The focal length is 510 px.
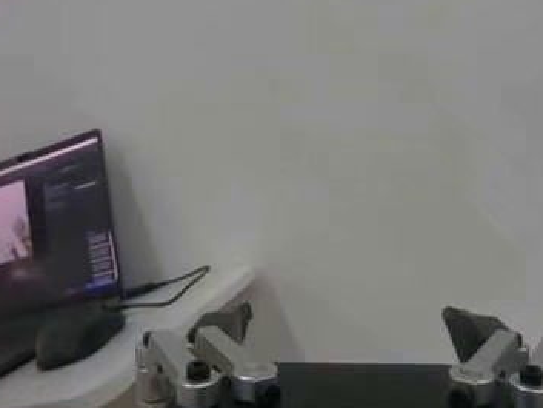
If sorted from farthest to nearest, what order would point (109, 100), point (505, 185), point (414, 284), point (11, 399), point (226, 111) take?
point (109, 100), point (226, 111), point (414, 284), point (505, 185), point (11, 399)

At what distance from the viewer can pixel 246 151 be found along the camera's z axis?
69.8 centimetres

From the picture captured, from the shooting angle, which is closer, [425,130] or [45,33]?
[425,130]

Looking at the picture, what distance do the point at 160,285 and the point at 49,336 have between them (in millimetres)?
238

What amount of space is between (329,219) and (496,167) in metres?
0.22

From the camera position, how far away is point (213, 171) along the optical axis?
2.362ft

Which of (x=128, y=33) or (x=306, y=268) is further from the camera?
(x=128, y=33)

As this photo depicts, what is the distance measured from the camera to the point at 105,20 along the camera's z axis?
0.76 metres

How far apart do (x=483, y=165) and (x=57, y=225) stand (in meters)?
0.60

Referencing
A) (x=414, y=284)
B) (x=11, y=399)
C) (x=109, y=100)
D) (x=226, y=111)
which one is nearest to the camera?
(x=11, y=399)

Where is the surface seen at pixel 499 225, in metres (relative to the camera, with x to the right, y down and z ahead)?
(0.276, 0.026, 0.588)

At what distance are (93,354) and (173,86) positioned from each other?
381 mm

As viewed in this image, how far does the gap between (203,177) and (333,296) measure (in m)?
0.24

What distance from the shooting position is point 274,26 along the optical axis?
0.67 m

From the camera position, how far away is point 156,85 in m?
0.74

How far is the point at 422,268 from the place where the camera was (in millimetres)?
627

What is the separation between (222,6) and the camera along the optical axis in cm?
69.0

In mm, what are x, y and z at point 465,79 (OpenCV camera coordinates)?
(233, -149, 584)

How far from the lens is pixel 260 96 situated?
26.84 inches

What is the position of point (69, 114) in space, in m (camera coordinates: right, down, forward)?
(-0.300, -0.134, 0.799)

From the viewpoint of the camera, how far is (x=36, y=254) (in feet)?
2.61

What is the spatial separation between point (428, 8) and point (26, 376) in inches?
22.94

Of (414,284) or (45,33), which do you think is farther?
(45,33)
